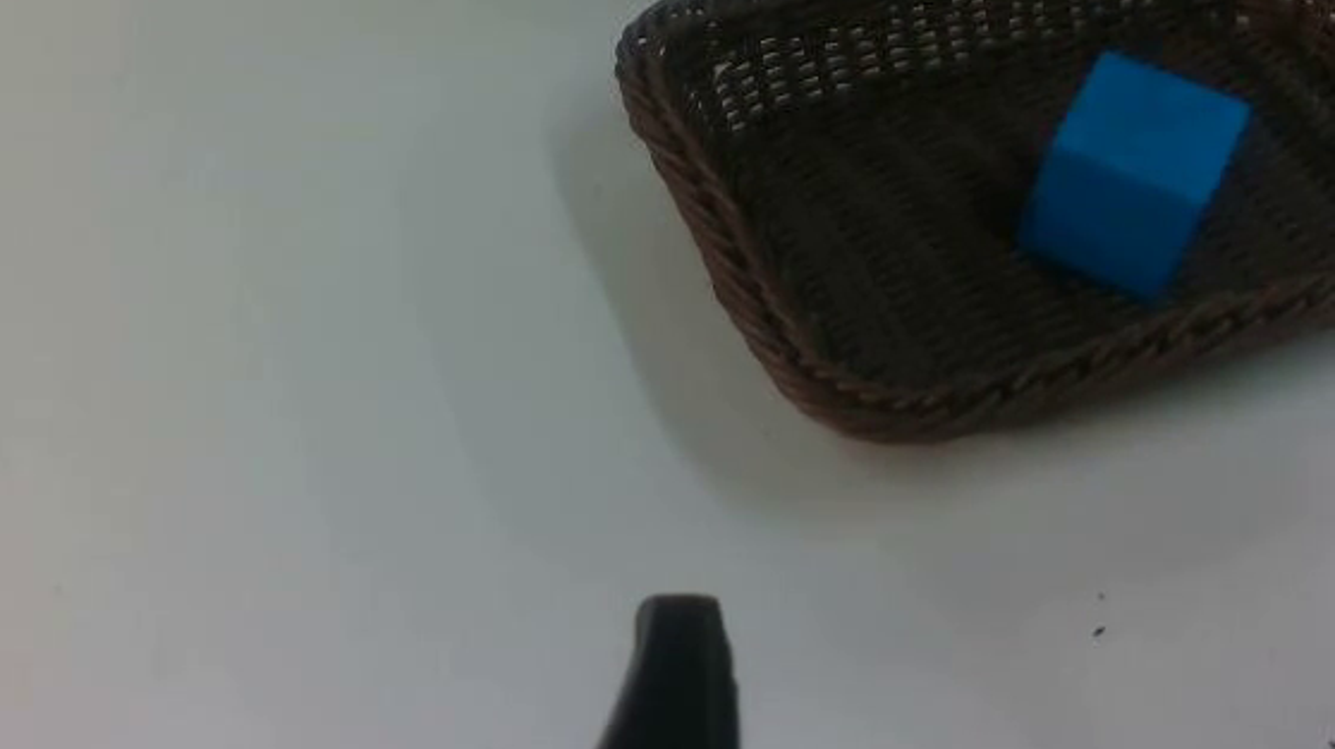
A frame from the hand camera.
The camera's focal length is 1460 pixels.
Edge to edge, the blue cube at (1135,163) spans 4.7 centimeters.
